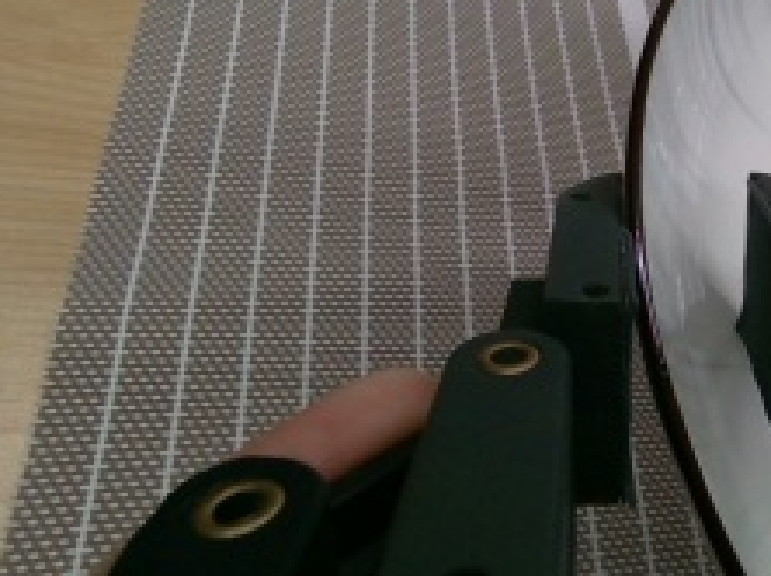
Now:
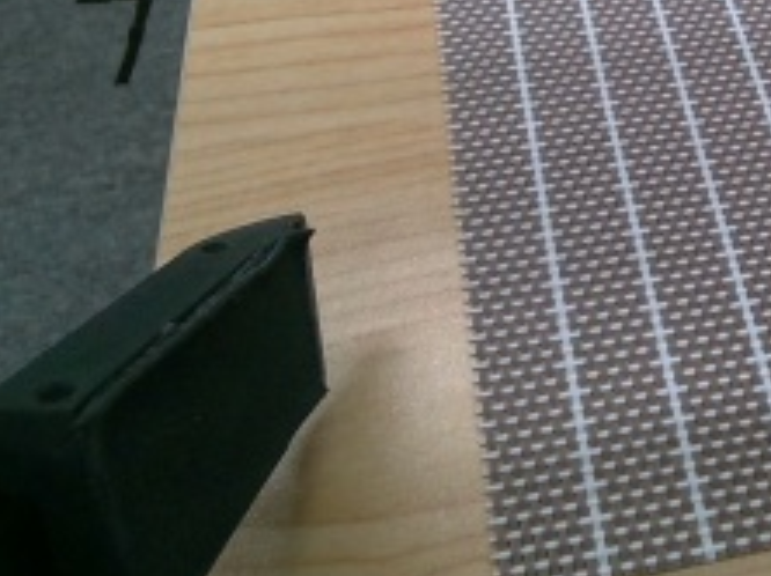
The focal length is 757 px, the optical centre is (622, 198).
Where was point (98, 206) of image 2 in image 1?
out of view
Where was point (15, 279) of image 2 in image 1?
out of view
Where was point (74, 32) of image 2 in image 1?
out of view
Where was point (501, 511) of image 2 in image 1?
out of view
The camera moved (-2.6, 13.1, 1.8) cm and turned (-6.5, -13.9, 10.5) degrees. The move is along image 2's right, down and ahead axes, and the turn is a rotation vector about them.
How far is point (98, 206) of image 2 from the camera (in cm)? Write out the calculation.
In image 1: out of view, so can't triangulate
Depth ≈ 83.1 cm
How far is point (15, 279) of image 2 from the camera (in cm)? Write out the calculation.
In image 1: out of view, so can't triangulate
Depth ≈ 78.9 cm
